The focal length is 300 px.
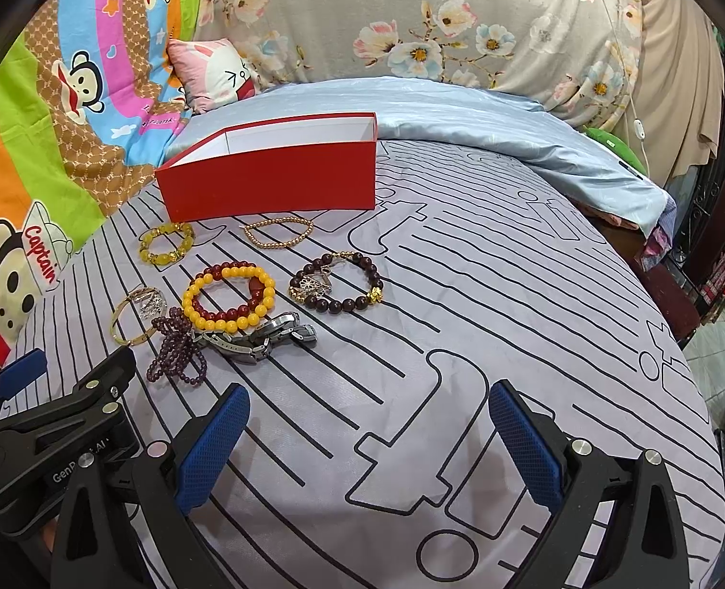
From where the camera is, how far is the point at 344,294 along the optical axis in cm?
19.4

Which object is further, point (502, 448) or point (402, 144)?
point (402, 144)

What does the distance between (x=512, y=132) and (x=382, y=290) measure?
518mm

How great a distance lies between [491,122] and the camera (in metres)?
0.542

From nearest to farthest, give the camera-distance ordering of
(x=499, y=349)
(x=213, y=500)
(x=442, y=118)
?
1. (x=213, y=500)
2. (x=499, y=349)
3. (x=442, y=118)

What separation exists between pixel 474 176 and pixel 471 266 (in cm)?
19.4

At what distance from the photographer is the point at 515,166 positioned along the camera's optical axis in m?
0.404

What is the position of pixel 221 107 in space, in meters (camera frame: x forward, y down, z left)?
(0.796, -0.651, 0.491)

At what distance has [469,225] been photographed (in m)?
0.251

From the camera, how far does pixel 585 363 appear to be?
14.3 cm

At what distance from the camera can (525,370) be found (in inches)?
5.71

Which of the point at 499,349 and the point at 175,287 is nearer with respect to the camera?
the point at 499,349

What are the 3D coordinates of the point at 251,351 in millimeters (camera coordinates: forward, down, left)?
(152, 30, 60)

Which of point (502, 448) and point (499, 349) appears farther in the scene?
point (499, 349)

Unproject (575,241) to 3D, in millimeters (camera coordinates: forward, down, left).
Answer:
(237, -55, -211)

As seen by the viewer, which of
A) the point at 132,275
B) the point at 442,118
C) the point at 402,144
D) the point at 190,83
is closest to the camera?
the point at 132,275

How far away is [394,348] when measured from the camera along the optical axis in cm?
16.1

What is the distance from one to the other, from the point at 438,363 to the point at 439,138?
43.4 centimetres

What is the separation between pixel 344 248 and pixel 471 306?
10.5 centimetres

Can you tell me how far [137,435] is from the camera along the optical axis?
0.377 ft

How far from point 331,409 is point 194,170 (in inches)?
9.80

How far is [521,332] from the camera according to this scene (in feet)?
0.538

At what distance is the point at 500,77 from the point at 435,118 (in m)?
0.824
